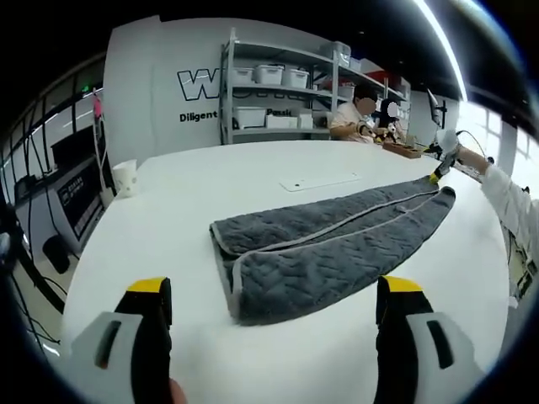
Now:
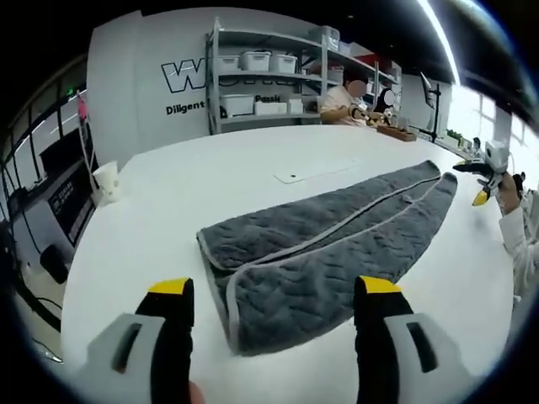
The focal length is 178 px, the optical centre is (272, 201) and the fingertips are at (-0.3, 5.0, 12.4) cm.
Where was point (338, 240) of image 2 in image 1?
[331, 238]
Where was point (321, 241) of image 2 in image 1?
[316, 238]
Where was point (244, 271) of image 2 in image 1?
[249, 254]
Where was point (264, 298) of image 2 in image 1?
[264, 275]
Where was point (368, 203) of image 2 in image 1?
[362, 210]
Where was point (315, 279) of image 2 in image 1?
[307, 265]
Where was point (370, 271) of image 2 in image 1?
[357, 264]
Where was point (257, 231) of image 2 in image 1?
[262, 226]
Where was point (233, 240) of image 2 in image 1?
[242, 230]
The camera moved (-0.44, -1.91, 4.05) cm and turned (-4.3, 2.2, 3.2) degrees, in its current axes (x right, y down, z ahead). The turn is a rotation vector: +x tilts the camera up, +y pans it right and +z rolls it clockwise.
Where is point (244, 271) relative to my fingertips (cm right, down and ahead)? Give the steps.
In image 1: (249, 254)
Lens distortion: small
With the camera's turn undone = (249, 254) rotated by (4.3, -2.2, -3.2) degrees = (245, 241)
Shift in y = 241 - 271 = -30 px
Pixels from centre = 241 - 201 = 40 px
Depth = (focal length · move down - pixels from centre · move ahead) / shift = (178 · (-1.91) - 40 · 4.05) / (-30) = (-339.98 - 162) / (-30) = -501.98 / (-30) = 16.7 cm
Right of the camera ≈ -2.8 cm
Down from the camera ≈ 7.0 cm
Offset = (right, down, depth) - fingertips = (-2.8, 7.0, 16.7) - (-0.3, 5.0, 12.4) = (-2.5, 2.0, 4.3) cm
Between the fingers? no
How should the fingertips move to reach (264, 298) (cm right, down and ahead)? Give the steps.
In image 1: (264, 275)
Lens distortion: too large to triangulate
Depth by eye ≈ 13.6 cm
Right of the camera ≈ -0.6 cm
Down from the camera ≈ 8.2 cm
Offset = (right, down, depth) - fingertips = (-0.6, 8.2, 13.6) - (-0.3, 5.0, 12.4) = (-0.3, 3.2, 1.2) cm
Between the fingers? no
